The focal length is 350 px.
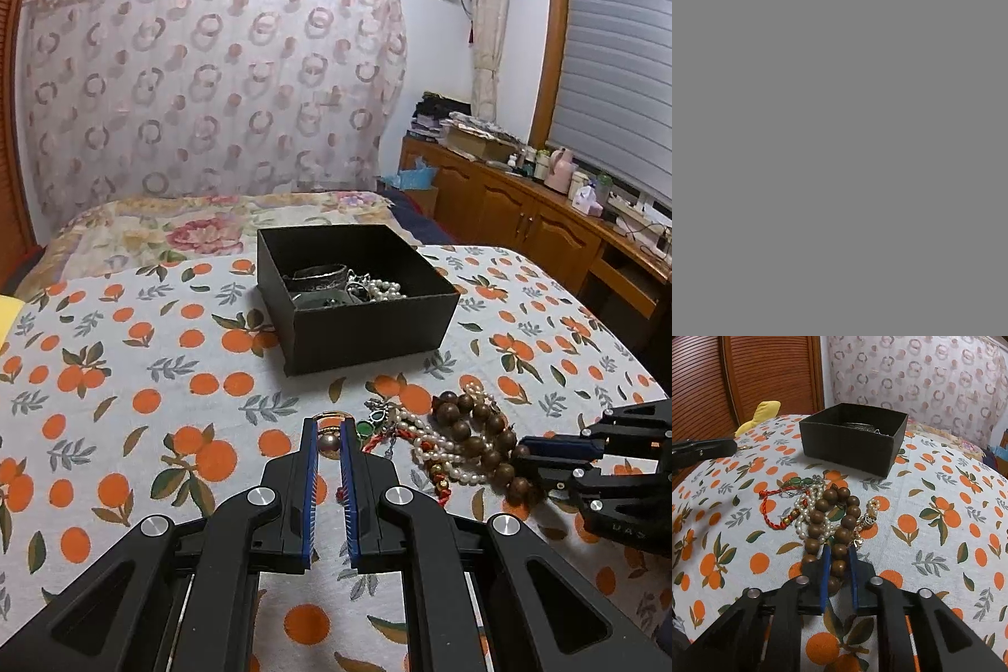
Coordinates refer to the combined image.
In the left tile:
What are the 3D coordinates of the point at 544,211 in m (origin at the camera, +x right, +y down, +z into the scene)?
(0.925, -0.554, 1.258)

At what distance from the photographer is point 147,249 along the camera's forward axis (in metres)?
0.921

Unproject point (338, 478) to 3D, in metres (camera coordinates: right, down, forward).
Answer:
(0.001, 0.081, 0.183)

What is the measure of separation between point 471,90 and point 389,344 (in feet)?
8.292

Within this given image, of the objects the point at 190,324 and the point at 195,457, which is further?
the point at 190,324

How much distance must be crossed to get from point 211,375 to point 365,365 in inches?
4.40

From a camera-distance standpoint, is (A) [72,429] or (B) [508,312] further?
(B) [508,312]

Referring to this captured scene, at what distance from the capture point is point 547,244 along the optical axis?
127.7 cm

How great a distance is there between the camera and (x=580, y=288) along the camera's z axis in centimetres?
116.0

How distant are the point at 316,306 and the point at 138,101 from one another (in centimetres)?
195.5

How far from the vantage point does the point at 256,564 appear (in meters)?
0.066

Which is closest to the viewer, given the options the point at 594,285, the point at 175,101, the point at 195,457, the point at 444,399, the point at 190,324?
the point at 195,457

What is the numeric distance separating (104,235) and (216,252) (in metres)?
0.418

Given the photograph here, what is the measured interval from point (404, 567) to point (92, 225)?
1.307 metres

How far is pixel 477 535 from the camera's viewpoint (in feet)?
0.226

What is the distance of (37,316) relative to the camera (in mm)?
248

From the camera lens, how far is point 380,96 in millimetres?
1788

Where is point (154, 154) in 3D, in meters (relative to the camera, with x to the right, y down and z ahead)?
(-1.028, -1.047, 1.580)

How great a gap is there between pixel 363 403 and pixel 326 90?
2.106m

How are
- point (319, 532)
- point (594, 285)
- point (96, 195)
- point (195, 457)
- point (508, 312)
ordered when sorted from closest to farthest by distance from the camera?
point (319, 532) → point (195, 457) → point (508, 312) → point (594, 285) → point (96, 195)

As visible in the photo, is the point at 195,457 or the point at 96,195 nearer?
the point at 195,457

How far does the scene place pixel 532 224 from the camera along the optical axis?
4.360 feet

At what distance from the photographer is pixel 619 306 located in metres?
1.173
